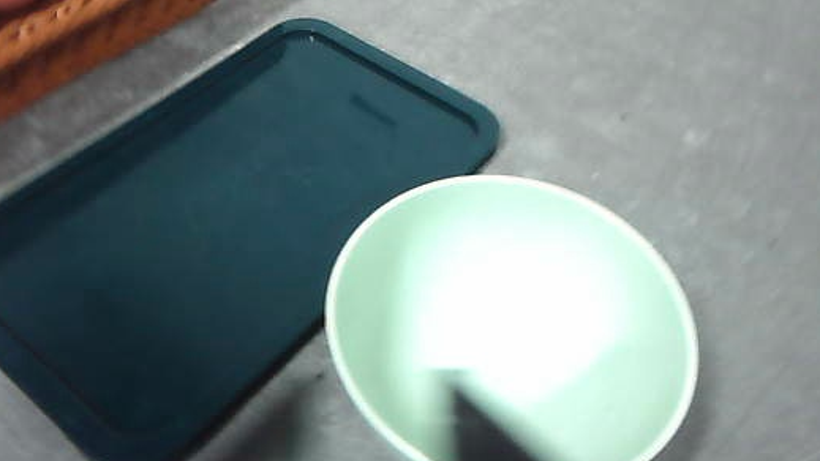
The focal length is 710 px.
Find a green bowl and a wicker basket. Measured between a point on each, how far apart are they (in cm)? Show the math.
Green bowl: pixel (504, 288), depth: about 33.9 cm
Wicker basket: pixel (86, 21), depth: about 36.4 cm
Offset in the image plane: about 24.7 cm
Depth offset = 36.4 - 33.9 = 2.5 cm
Total distance = sqrt(offset in the image plane^2 + depth offset^2) = sqrt(24.7^2 + 2.5^2) = 24.8 cm
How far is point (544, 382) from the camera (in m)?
0.314
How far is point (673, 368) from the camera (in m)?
0.264
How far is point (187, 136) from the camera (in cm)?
38.5
